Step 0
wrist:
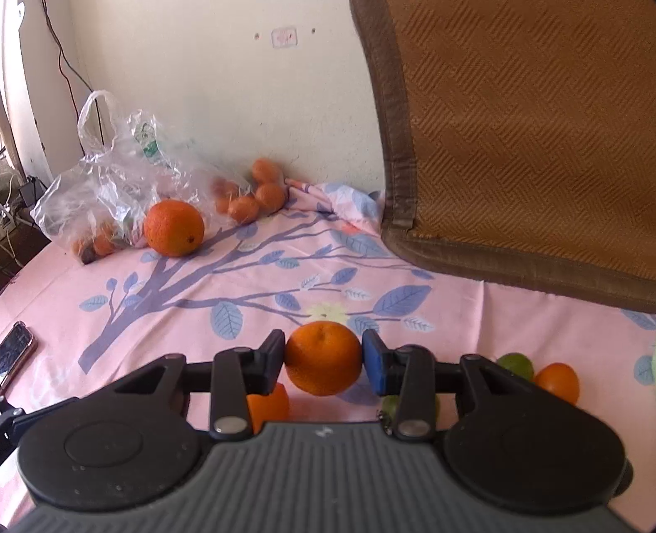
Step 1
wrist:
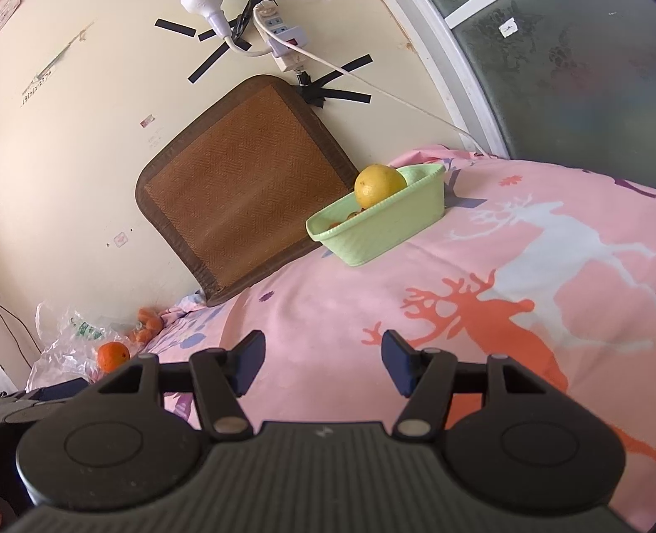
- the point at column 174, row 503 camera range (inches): 1.3
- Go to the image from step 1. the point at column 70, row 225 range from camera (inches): 21.1
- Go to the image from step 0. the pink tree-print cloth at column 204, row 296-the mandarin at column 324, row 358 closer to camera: mandarin
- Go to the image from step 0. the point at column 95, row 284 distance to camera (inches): 11.4
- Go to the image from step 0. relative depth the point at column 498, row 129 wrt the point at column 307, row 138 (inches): -4.7
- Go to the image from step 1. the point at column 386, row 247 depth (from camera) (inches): 13.2
